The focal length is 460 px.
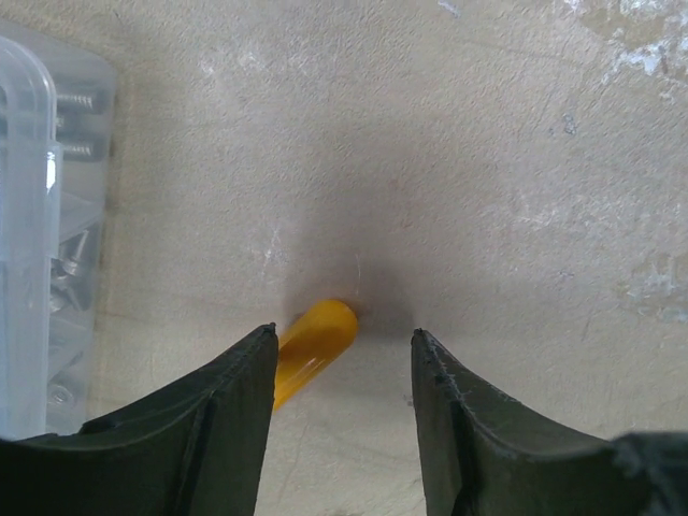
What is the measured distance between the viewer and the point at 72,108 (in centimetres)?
13.3

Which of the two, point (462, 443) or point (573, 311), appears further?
point (573, 311)

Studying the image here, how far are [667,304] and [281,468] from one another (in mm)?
158

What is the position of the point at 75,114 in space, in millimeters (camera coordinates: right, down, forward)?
(-75, -40, 134)

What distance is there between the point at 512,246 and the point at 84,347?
15.8cm

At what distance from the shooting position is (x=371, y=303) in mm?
154

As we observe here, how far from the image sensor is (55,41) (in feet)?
0.429

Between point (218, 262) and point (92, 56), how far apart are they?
69 mm

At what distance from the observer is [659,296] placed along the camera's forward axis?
0.137m

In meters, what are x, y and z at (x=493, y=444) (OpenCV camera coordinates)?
(0.020, 0.025, 0.061)

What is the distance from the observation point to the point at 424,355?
0.386 feet

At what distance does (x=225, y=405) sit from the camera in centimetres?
9.3

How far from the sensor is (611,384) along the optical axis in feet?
0.504

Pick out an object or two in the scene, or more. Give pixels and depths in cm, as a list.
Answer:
- yellow-handled screwdriver [313,343]: 14.9 cm

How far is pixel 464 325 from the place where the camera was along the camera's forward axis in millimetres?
152

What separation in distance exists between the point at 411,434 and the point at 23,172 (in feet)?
0.489

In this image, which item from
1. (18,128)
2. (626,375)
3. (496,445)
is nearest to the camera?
(496,445)

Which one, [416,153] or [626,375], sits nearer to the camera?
[416,153]
